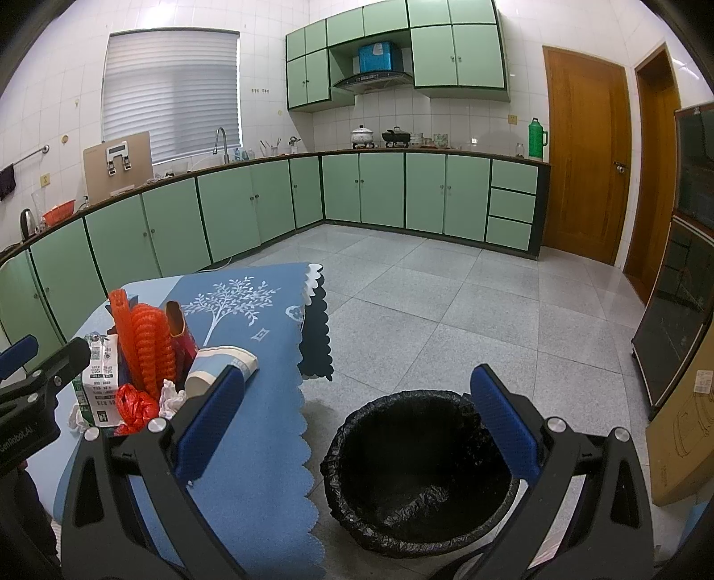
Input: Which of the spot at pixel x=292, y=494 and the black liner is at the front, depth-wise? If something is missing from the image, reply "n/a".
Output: the spot at pixel x=292, y=494
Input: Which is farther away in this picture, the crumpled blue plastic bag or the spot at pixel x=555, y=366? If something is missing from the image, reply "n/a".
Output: n/a
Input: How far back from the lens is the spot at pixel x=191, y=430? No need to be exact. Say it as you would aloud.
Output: seven centimetres
